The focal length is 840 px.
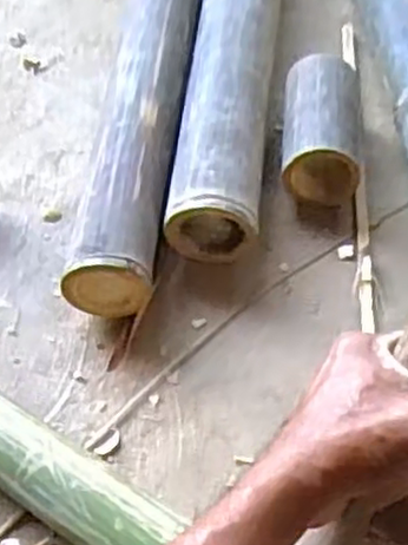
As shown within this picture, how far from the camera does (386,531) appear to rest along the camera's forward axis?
0.47m

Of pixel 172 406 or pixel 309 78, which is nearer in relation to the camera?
pixel 172 406

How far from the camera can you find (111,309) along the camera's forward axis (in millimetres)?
737

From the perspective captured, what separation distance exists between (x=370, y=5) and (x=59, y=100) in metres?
0.34

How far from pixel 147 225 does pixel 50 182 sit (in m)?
0.16

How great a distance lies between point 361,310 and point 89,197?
0.853 feet

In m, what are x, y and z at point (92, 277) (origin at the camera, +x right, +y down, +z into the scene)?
(-0.095, 0.006, 0.718)

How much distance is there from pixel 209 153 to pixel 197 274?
0.11 meters

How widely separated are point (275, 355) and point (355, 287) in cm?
10.0

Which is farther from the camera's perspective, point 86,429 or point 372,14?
point 372,14

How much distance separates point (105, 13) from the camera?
1.00 m

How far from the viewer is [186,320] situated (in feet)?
2.50

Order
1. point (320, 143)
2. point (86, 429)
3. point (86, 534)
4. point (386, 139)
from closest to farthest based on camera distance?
point (86, 534), point (86, 429), point (320, 143), point (386, 139)

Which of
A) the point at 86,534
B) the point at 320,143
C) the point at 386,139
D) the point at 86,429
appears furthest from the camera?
the point at 386,139

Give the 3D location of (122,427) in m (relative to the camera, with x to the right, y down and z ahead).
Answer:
(-0.070, 0.132, 0.702)

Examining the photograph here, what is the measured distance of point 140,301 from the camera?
0.74 m

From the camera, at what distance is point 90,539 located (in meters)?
0.58

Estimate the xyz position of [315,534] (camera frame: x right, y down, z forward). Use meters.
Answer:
(0.067, 0.158, 0.490)

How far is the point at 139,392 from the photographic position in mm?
721

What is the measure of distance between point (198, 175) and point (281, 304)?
136 mm

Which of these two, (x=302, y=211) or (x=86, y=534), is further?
(x=302, y=211)

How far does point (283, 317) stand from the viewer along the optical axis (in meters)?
0.75

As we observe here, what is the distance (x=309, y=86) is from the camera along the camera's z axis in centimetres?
82.9
